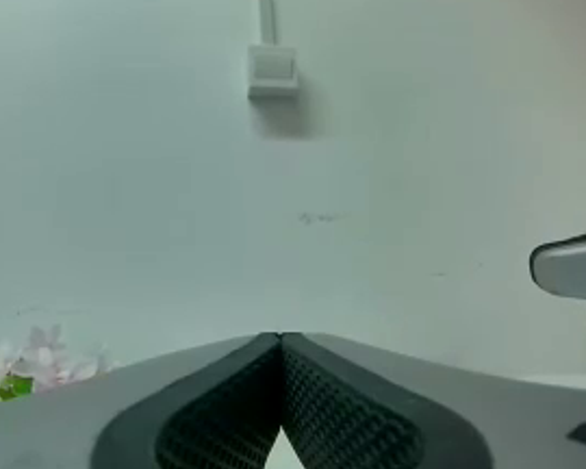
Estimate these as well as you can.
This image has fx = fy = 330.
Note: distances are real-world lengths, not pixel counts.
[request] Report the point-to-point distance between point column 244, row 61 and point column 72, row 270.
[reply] around 45.9cm
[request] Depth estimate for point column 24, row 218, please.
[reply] around 44.0cm
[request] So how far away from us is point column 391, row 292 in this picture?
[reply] around 60.1cm
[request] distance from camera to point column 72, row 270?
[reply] around 46.4cm
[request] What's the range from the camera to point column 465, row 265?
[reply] around 64.2cm
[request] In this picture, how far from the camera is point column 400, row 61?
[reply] around 59.7cm
